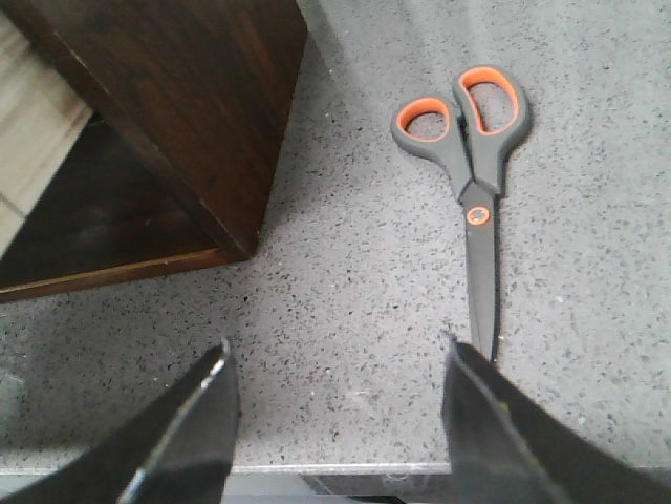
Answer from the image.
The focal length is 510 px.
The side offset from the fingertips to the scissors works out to 2.5 inches to the right.
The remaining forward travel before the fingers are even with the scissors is 5.5 inches.
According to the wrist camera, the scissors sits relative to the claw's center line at 1.0 inches up.
